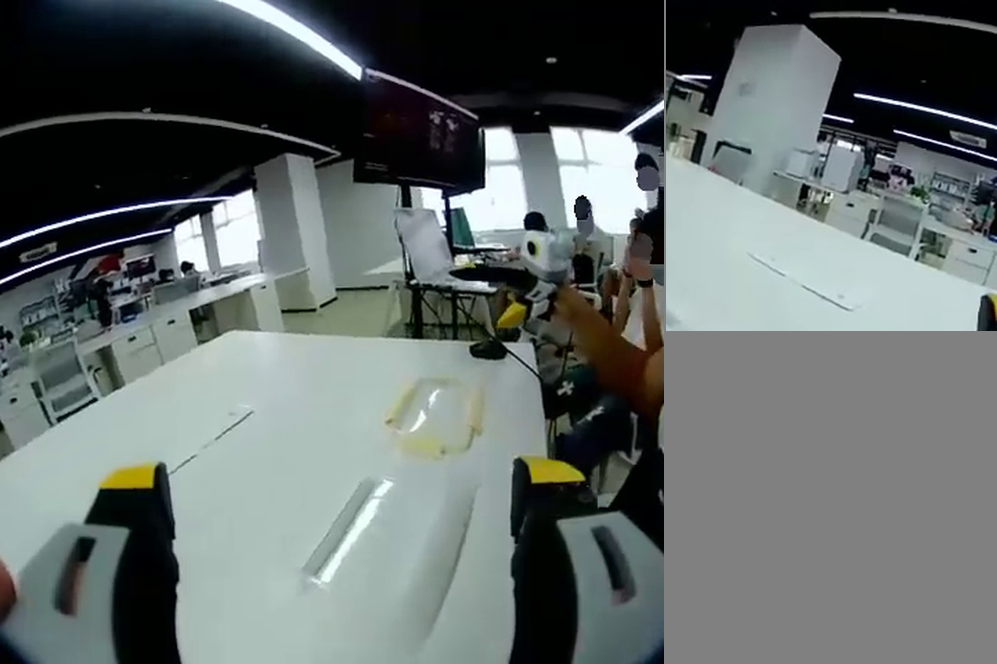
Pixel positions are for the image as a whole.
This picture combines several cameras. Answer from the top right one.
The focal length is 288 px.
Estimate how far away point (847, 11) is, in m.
2.845
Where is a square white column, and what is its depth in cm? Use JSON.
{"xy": [774, 103], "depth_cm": 330.7}
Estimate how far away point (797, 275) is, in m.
0.650
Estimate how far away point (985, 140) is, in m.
5.278
